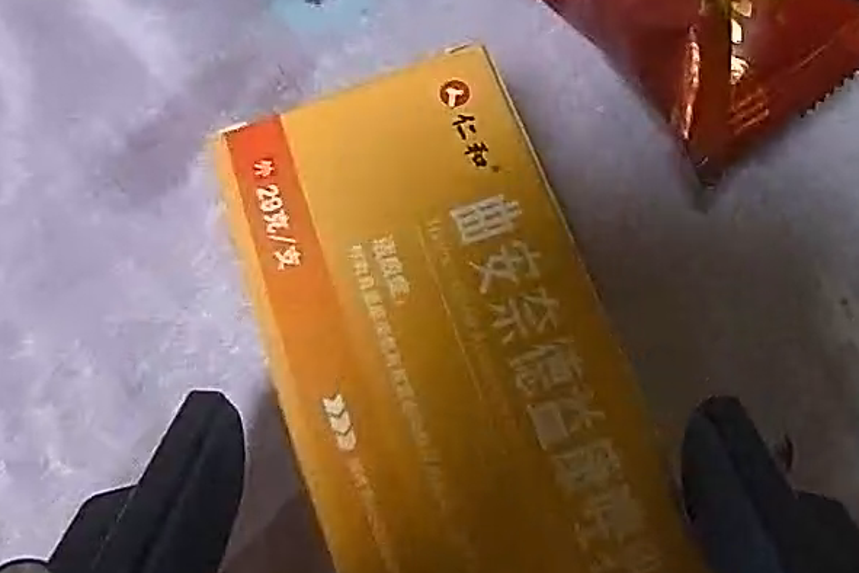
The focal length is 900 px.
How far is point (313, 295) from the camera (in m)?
0.128
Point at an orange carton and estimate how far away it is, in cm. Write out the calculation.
Pixel: (460, 422)
Endpoints: (305, 490), (632, 369)
Size in pixels = √((632 − 305)² + (490 − 369)²) = 349 px
Physical size ≈ 4.8 cm
Depth = focal length × physical size ÷ size in pixels = 900 × 4.8 ÷ 349 = 12.4 cm
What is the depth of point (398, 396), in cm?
11.9
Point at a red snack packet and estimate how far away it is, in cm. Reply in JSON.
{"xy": [699, 16], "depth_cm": 14.2}
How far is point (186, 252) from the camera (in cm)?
14.7
